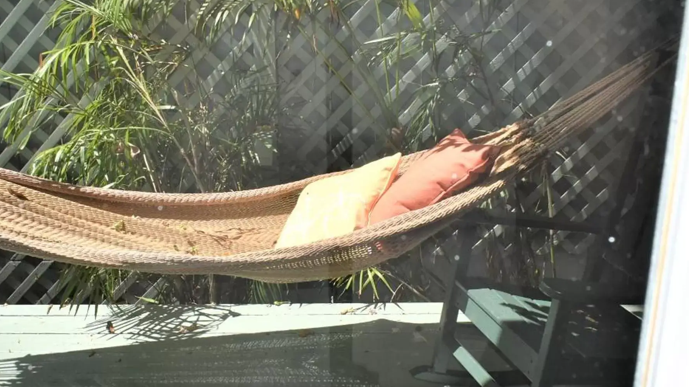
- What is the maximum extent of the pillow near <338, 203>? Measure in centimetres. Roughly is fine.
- 44 cm
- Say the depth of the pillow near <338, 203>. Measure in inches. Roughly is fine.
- 108 in
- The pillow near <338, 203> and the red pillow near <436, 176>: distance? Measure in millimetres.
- 288 mm
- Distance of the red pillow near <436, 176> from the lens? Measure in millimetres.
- 2664 mm
